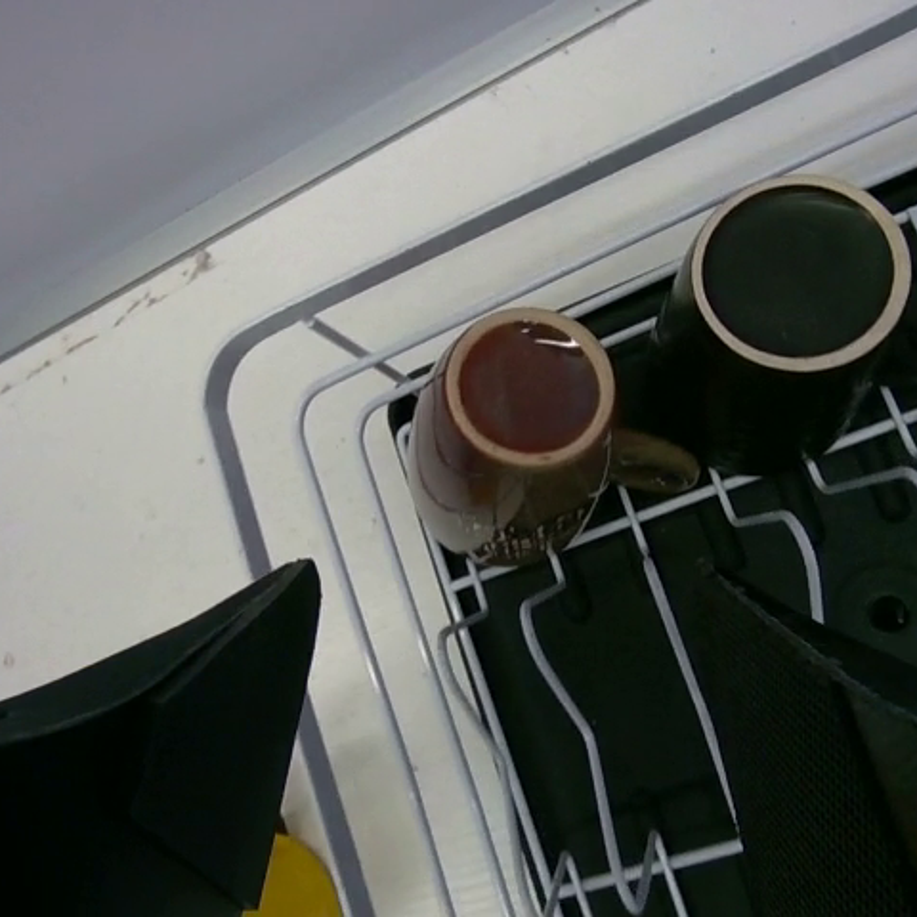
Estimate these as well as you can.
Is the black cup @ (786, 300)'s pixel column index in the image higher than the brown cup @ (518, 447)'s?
yes
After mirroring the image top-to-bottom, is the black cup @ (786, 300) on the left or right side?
right
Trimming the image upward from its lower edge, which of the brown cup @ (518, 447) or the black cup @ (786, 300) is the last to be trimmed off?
the black cup
